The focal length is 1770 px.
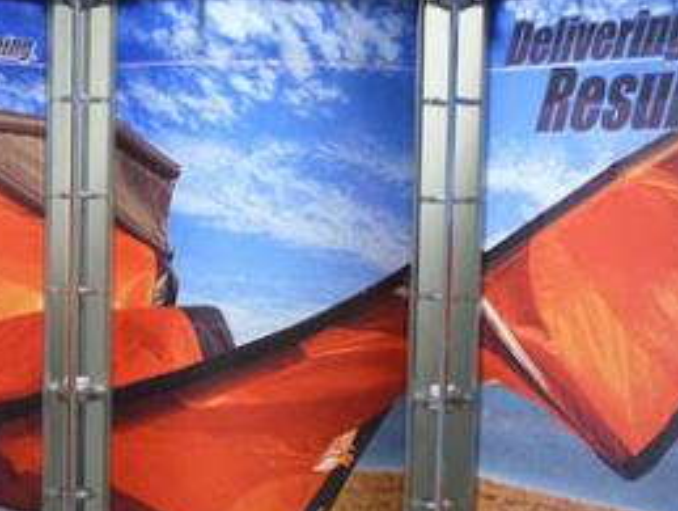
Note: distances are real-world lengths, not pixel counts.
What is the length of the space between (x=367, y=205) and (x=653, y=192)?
0.78m

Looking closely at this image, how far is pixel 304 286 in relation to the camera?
15.7 ft

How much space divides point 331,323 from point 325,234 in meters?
0.24

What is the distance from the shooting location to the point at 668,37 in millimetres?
4433

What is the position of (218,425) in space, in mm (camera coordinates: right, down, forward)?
(-328, 463, 4800)

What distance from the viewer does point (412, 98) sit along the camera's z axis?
191 inches

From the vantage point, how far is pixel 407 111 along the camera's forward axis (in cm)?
485

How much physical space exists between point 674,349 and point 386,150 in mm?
961

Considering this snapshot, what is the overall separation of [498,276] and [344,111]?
24.2 inches

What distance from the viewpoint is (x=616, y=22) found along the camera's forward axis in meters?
4.55

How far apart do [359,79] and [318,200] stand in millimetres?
340

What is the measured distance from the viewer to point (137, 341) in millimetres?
4881

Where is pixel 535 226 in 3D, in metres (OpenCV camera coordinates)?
(0.52, -0.07, 4.76)

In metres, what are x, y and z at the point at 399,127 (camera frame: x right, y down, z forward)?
(0.16, -0.34, 4.85)

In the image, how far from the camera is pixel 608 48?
4.57m

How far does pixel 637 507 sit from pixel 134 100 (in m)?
1.72

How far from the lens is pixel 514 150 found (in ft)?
15.8

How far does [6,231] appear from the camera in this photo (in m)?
4.89
